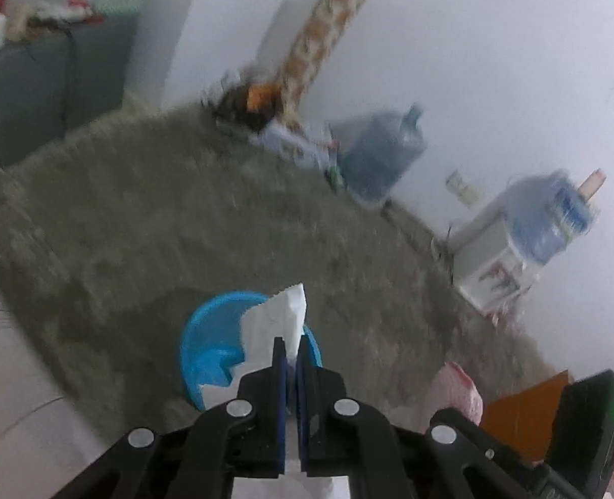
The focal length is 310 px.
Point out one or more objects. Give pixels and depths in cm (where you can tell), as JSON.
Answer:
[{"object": "concrete floor", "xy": [184, 216], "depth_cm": 83.3}, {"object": "white paper tissue", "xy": [278, 332]}]

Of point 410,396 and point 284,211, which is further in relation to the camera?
point 284,211

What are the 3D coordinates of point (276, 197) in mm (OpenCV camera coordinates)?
(-104, -180, 1070)

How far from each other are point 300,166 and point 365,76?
1.683 feet

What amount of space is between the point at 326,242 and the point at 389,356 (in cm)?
42.8

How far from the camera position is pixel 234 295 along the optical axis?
522mm

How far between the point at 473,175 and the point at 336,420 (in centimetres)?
148.9

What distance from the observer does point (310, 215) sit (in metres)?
1.099

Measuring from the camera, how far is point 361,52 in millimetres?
1150

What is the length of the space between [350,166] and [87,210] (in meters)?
1.023

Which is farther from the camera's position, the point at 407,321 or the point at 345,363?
the point at 407,321

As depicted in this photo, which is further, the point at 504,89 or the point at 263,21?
the point at 263,21

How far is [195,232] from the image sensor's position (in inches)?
32.33

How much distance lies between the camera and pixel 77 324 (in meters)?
0.521

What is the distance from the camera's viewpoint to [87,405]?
44.1cm

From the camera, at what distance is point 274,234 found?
961mm

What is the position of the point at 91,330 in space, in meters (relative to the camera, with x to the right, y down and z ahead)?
(-0.458, 0.166, 0.533)

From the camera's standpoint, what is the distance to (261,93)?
1068 mm
